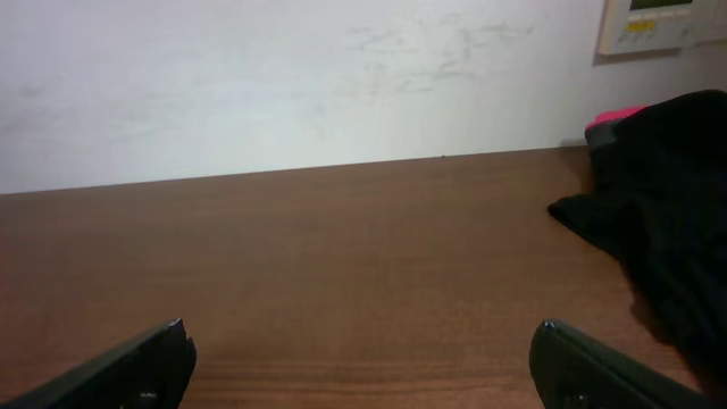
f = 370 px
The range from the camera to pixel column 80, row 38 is 54.0cm.
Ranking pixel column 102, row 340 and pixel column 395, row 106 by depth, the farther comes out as pixel column 395, row 106.
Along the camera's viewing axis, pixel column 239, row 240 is 45.2cm out.
